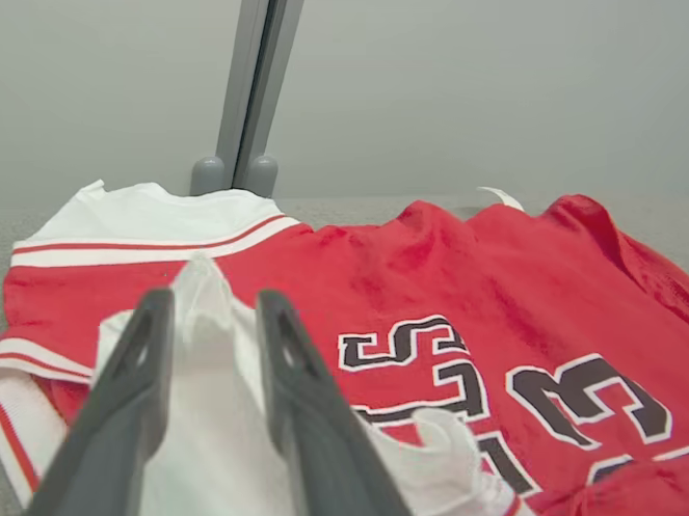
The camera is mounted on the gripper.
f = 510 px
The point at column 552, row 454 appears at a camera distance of 22.2cm.
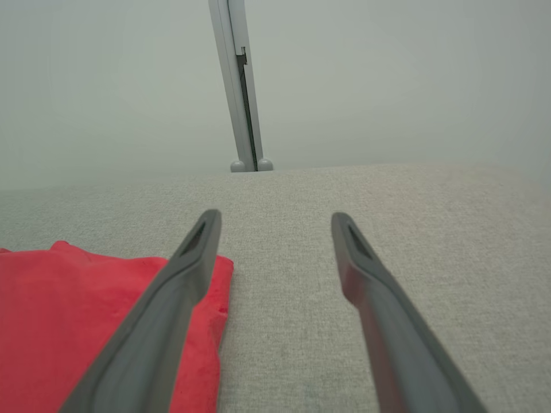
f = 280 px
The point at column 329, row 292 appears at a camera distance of 22.9cm.
